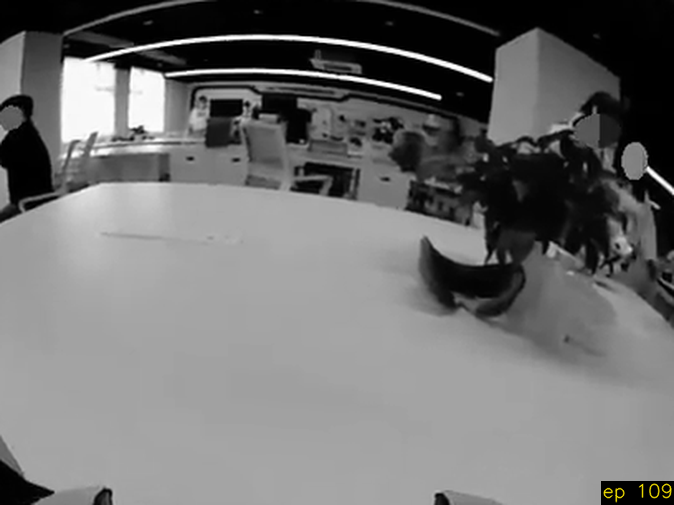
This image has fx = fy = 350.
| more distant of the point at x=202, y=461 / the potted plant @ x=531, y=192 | the potted plant @ x=531, y=192 |
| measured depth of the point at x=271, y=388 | 28 centimetres |
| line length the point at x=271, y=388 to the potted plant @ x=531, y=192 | 42 centimetres |
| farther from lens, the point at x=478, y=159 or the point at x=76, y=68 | the point at x=76, y=68 |
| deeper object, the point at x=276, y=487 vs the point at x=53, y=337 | the point at x=53, y=337 |
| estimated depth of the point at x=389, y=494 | 20 centimetres |
